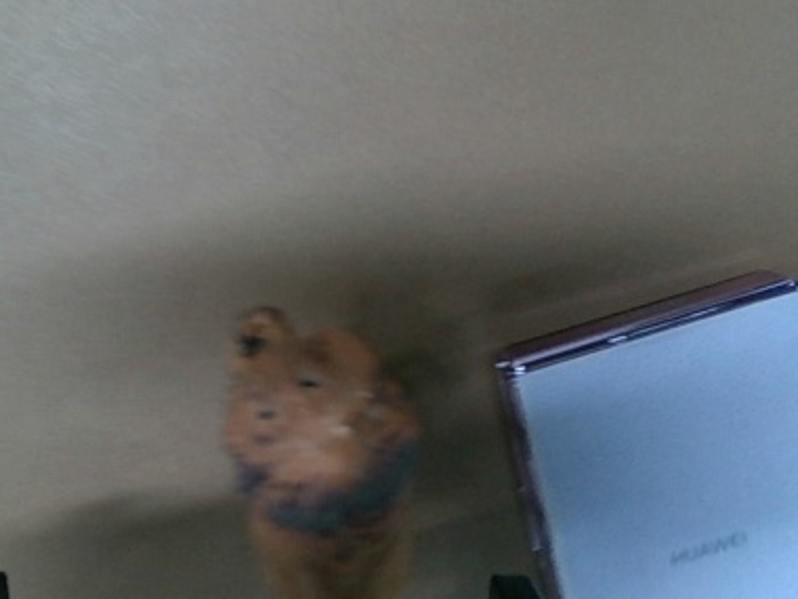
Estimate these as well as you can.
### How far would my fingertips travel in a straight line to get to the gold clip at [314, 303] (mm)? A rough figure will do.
not in this picture

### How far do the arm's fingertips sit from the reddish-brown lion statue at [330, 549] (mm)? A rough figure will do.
27

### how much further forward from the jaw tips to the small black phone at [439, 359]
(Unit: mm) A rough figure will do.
not in view

